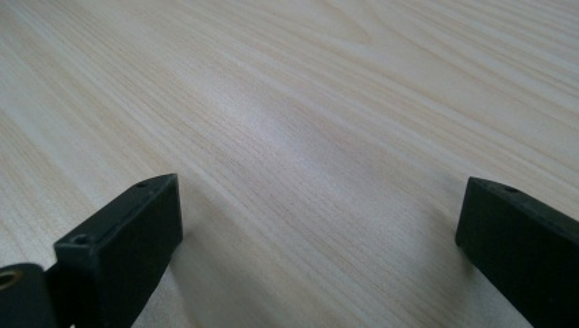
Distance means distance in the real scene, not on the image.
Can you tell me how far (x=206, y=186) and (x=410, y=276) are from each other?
2.91 inches

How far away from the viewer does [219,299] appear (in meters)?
0.089

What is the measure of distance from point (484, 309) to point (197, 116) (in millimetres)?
119

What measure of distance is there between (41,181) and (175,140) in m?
0.049

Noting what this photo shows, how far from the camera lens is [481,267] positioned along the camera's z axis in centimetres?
7.7

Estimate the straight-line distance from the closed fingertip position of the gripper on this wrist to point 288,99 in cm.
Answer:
3.7

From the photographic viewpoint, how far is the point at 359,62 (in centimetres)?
13.5

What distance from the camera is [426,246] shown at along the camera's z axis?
9.6 centimetres

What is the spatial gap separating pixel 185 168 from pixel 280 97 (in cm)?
4.8

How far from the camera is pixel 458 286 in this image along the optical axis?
91mm

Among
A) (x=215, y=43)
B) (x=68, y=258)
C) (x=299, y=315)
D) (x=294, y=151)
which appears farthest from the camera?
(x=215, y=43)

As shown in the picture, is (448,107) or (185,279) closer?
(185,279)

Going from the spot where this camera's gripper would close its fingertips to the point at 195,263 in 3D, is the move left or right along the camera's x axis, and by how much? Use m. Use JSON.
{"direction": "left", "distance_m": 0.038}

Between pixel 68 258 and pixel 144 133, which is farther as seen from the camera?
pixel 144 133

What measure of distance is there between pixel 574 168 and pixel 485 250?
6.9 centimetres

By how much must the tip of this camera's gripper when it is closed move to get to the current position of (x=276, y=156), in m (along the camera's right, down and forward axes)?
(-0.014, -0.009, 0.000)

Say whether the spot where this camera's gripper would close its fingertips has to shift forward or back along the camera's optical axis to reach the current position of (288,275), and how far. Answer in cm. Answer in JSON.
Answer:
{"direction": "back", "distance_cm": 2.0}

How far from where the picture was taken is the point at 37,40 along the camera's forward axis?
0.143 m

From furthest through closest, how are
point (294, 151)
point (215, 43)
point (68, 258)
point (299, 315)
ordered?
point (215, 43)
point (294, 151)
point (299, 315)
point (68, 258)

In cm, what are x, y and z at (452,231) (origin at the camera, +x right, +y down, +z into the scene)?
(5.5, 2.3, 9.9)

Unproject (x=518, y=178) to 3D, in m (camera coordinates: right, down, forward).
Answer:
(0.084, 0.005, 0.108)

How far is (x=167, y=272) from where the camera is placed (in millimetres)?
93

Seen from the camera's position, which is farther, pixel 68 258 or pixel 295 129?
pixel 295 129

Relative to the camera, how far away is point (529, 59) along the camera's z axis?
0.136 metres

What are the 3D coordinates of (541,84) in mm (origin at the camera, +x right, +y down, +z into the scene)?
(111, -35, 129)

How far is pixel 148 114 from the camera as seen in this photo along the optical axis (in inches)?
4.78

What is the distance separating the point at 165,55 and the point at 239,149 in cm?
6.4
